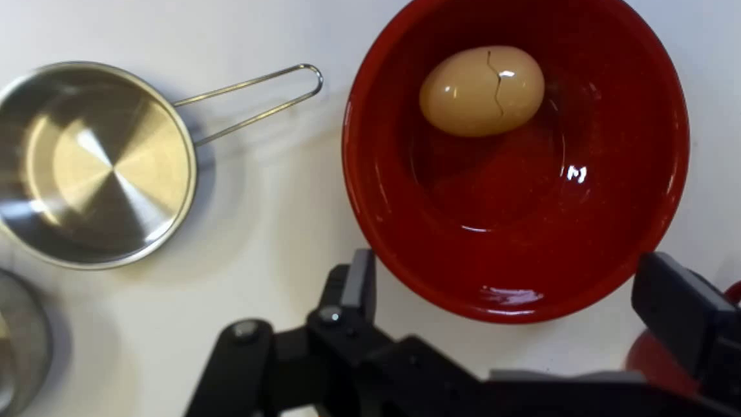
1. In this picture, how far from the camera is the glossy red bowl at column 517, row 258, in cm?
Roughly 24.6cm
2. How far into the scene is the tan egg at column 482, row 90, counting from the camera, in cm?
Roughly 20.8cm
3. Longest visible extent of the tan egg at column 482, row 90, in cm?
Roughly 5.8cm
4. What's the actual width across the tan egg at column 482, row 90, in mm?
Roughly 40mm
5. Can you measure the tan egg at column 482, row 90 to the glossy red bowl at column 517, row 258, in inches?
Roughly 3.5in
